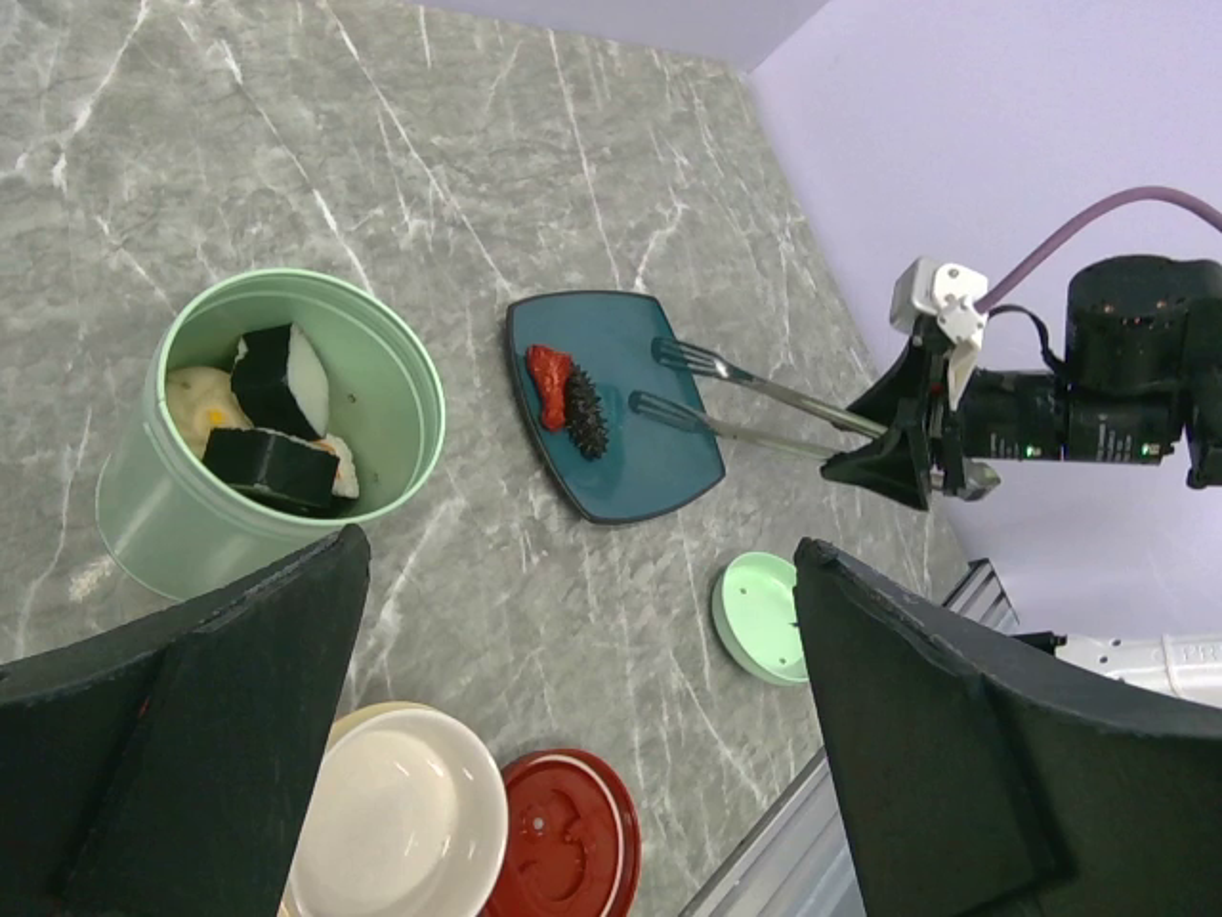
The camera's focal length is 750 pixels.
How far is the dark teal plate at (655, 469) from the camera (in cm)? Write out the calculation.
Actual size ~ 18.7 cm
Edges: (566, 293), (655, 516)
Size in the image = sqrt((655 - 566)**2 + (516 - 293)**2) = 240 px
Depth = focal length * actual size / size in the image = 750 * 18.7 / 240 = 58.4 cm
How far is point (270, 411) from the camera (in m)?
0.31
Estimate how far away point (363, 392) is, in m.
0.35
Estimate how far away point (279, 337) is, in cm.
31.6
